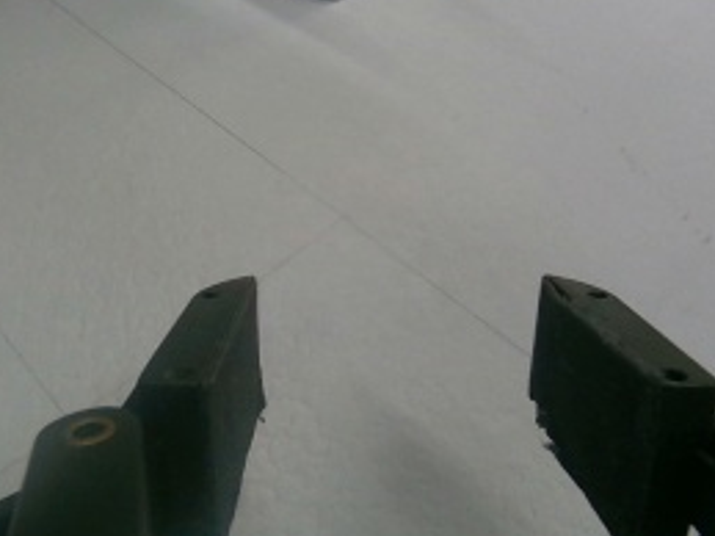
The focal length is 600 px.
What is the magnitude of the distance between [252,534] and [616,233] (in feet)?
0.44

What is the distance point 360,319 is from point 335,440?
34 millimetres

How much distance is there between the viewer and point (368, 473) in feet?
0.45

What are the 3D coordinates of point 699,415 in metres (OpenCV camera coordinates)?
(0.039, 0.017, 0.069)

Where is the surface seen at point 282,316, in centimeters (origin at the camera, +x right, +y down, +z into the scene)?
(-2.0, 1.3, 16.1)

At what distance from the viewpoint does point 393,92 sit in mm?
219

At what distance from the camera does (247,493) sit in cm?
13.3

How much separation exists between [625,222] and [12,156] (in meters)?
0.20

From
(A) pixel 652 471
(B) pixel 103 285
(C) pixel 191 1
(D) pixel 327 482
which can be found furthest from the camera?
(C) pixel 191 1

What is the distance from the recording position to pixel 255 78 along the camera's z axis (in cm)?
22.2

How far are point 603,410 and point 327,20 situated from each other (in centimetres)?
21.0

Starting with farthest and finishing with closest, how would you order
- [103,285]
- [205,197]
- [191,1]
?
[191,1] > [205,197] > [103,285]

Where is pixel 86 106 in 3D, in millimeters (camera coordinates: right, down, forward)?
(-95, -57, 211)

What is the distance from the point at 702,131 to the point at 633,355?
0.564ft

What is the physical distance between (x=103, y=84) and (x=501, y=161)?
14.4 cm

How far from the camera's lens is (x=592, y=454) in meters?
0.08

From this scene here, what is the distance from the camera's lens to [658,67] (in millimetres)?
233

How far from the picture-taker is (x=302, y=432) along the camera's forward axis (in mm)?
142

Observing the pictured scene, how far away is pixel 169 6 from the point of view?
249mm

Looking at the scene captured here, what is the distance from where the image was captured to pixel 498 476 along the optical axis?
13.7cm

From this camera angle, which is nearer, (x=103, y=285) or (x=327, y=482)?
(x=327, y=482)

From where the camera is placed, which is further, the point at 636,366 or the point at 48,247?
the point at 48,247

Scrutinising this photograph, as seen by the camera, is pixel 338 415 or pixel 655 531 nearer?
pixel 655 531
